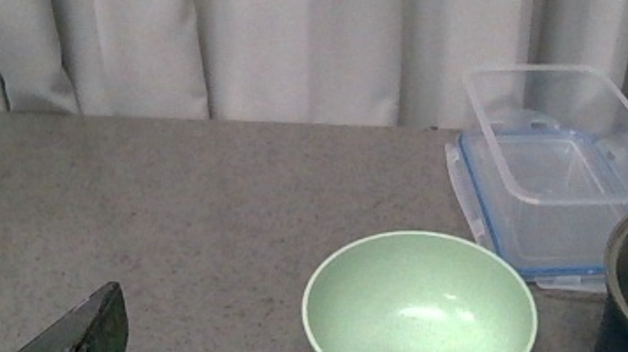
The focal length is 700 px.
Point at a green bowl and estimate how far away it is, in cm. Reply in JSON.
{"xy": [419, 319], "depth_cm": 45.9}
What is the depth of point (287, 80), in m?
0.690
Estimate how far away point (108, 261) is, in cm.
53.0
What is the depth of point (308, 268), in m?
0.519
